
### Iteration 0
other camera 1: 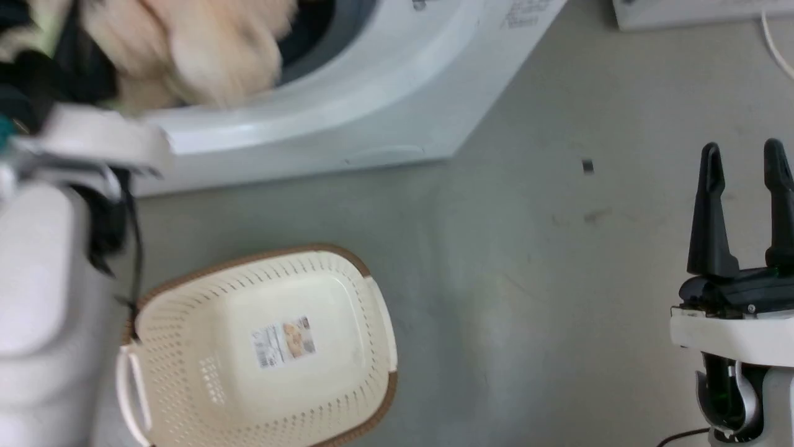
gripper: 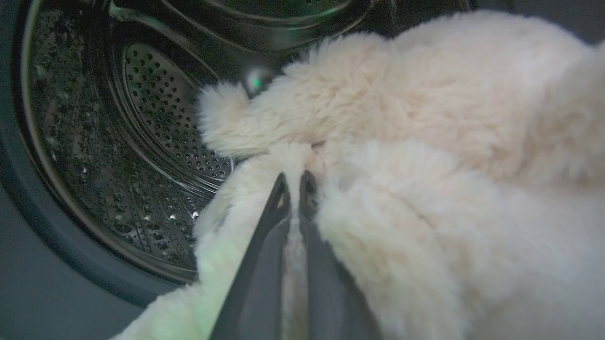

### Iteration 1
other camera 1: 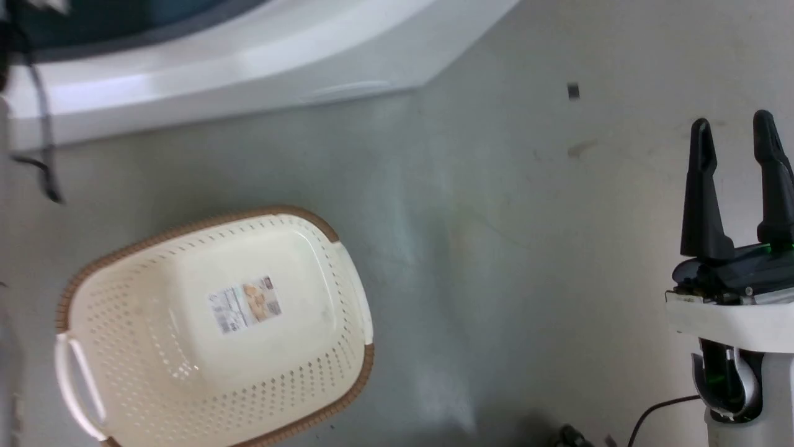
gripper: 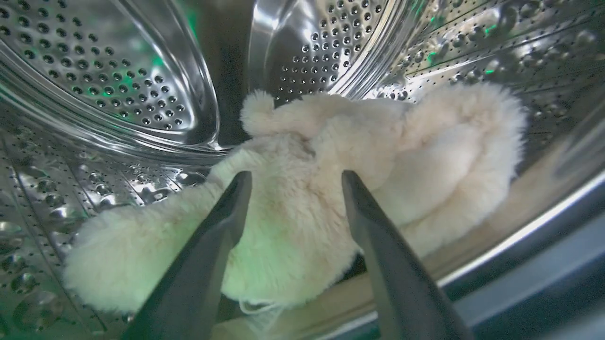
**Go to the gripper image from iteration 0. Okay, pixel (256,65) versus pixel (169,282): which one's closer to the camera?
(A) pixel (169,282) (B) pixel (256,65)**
A

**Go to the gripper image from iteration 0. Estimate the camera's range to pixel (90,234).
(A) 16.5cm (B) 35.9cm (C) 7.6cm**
A

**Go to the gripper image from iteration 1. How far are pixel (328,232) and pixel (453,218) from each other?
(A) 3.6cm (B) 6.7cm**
B

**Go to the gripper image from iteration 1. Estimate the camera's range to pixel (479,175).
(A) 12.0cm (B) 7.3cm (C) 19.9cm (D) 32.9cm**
A

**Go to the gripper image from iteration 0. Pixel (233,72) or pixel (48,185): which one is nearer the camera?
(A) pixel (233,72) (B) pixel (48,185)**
B

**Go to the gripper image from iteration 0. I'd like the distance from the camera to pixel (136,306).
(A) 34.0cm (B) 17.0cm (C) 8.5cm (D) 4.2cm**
B

